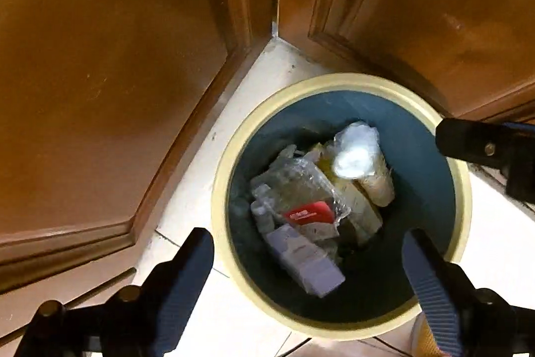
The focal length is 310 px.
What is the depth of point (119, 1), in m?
0.129
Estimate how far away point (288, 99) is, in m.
0.258
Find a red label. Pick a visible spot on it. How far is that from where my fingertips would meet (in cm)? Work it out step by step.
Where the fingertips would meet: at (303, 233), depth ≈ 13.1 cm
Red label: at (315, 213), depth ≈ 35.8 cm
Forward = object depth - fingertip depth = 35.8 - 13.1 = 22.7 cm
Right of the fingertips ≈ 1.4 cm
Down from the fingertips ≈ 3.5 cm
Distance = √(forward² + right² + down²) = √(22.7² + 1.4² + 3.5²) = 23.0 cm
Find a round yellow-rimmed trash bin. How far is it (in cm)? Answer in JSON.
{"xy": [375, 300], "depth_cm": 30.4}
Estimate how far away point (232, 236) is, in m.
0.267
